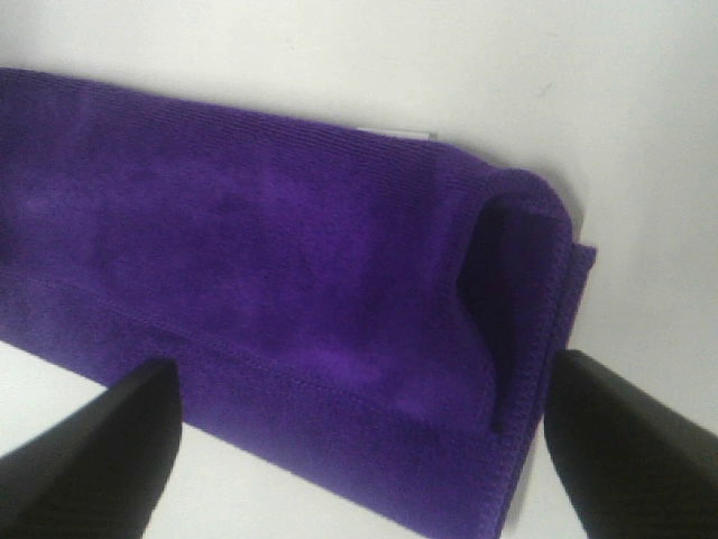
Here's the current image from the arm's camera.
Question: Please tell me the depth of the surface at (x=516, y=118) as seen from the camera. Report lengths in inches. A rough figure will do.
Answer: About 6 inches.

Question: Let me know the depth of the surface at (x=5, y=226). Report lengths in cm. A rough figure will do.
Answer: About 24 centimeters.

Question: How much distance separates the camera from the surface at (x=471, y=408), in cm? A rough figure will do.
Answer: About 17 centimeters.

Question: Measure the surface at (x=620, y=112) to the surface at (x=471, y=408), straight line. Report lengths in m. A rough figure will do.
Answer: About 0.09 meters.

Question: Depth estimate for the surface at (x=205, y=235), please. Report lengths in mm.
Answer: About 203 millimeters.

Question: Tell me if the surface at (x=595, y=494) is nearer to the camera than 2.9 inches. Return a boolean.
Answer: False

